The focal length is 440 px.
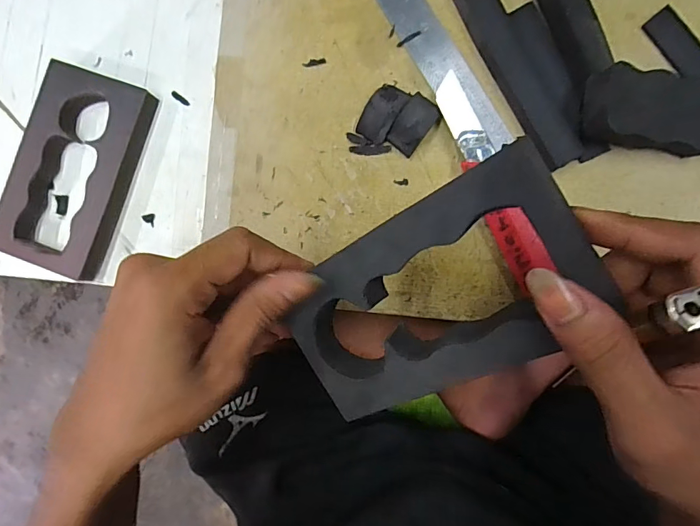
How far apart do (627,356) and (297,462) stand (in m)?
0.319

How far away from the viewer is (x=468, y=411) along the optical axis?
432mm

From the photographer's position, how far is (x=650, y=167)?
0.296 m

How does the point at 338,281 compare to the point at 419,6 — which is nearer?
the point at 338,281

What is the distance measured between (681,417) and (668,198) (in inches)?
8.09

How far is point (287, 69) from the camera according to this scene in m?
0.319

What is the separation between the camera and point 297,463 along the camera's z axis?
0.393 meters

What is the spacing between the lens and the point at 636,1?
30.2 centimetres

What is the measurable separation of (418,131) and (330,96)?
0.073 meters

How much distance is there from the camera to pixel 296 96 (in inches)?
12.50

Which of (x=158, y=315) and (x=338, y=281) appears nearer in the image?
(x=158, y=315)

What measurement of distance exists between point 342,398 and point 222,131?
21.1 centimetres

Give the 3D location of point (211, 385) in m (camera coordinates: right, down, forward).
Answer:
(-0.061, 0.054, 0.194)

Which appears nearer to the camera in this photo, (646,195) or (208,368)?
(208,368)

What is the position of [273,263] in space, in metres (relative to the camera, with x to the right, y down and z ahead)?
(-0.037, 0.000, 0.214)

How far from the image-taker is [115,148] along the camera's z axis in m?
0.310

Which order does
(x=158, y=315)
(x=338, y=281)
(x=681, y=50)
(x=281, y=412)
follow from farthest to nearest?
(x=281, y=412)
(x=681, y=50)
(x=338, y=281)
(x=158, y=315)

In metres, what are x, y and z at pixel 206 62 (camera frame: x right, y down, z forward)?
(-0.107, -0.148, 0.326)

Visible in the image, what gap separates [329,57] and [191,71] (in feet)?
0.340

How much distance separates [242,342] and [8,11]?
34.2 centimetres

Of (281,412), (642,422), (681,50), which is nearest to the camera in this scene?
(642,422)

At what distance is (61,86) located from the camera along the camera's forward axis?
31.4 cm

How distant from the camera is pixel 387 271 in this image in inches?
7.93
